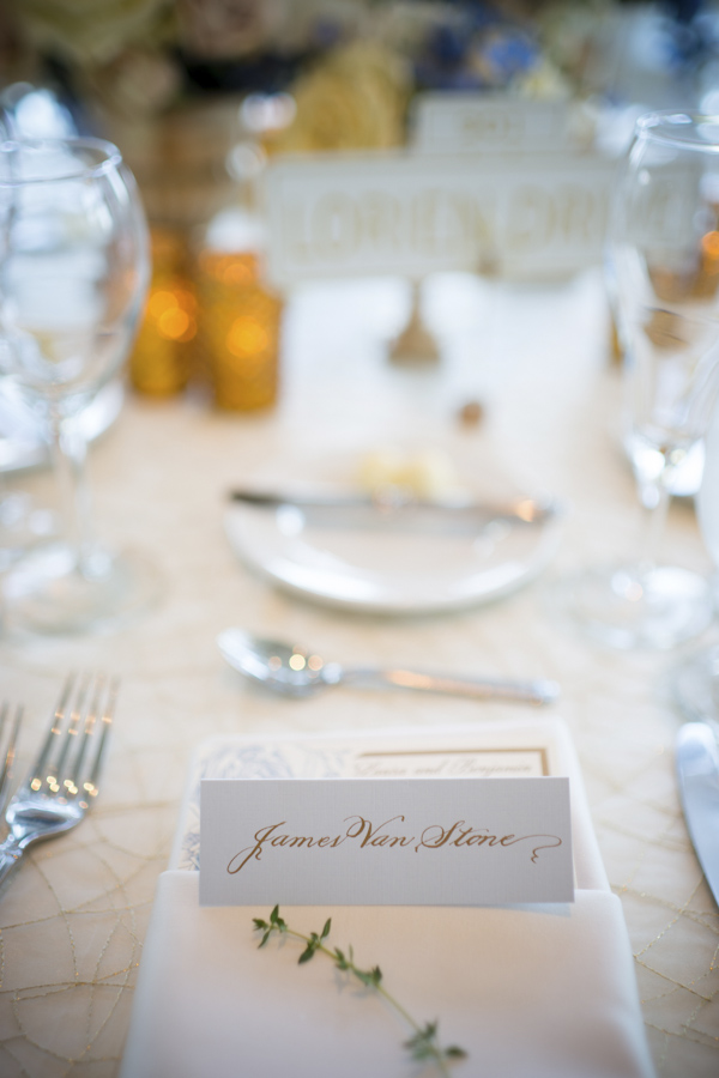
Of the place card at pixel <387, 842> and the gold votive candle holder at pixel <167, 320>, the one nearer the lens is the place card.
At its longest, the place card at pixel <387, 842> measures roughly 99 millimeters.
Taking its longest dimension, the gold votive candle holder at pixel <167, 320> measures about 84 millimeters.
